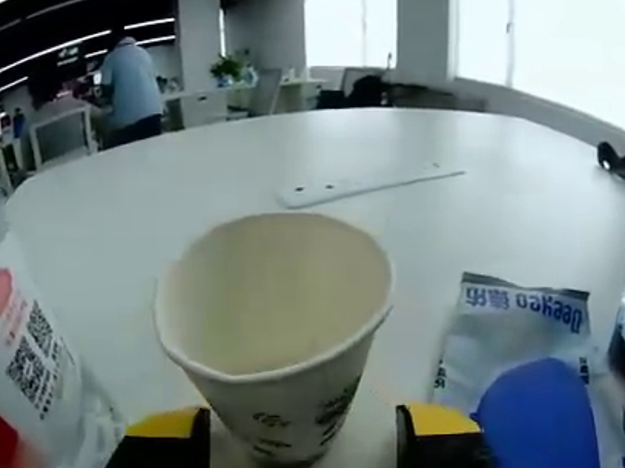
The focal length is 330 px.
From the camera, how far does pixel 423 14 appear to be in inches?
94.05

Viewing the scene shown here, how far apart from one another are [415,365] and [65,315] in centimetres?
23.4

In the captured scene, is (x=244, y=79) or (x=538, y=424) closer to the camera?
(x=538, y=424)

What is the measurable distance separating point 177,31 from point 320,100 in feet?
12.069

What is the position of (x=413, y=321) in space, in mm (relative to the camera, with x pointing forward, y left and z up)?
(183, -61, -51)

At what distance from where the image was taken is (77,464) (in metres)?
0.053

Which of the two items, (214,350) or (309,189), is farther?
(309,189)

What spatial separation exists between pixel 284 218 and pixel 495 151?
652 mm

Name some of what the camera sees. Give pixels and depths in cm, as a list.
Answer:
- round white table (231, 186): 37.7 cm
- flat white-and-blue packet (530, 393): 11.8 cm
- tan paper cup (277, 332): 12.1 cm
- thin white strip (369, 183): 38.2 cm

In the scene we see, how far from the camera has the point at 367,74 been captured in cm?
261.6

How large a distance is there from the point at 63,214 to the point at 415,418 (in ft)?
1.488

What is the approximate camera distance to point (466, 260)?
0.788ft

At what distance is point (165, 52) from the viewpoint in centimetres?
481.4

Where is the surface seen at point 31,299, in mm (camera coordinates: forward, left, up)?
(56, 68, -14)

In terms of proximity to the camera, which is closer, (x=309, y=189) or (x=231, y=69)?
(x=309, y=189)

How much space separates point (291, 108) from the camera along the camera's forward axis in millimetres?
3070

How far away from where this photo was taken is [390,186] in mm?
374

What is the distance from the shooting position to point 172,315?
85 millimetres
